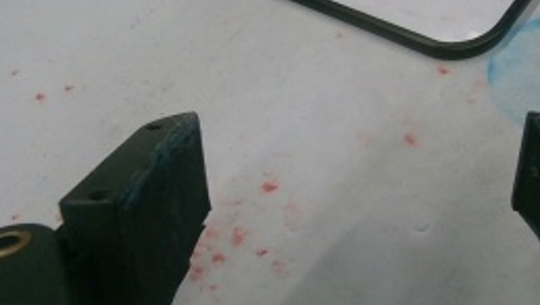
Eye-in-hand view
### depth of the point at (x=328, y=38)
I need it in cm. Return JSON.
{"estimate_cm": 16.7}

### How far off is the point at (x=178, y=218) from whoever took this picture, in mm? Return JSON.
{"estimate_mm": 98}

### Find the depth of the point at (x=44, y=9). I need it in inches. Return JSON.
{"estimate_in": 9.1}

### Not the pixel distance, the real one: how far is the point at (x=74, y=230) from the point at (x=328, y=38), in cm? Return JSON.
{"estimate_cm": 11.7}

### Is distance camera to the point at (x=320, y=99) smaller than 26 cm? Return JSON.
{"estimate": true}

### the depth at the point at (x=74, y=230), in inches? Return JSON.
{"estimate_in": 3.1}

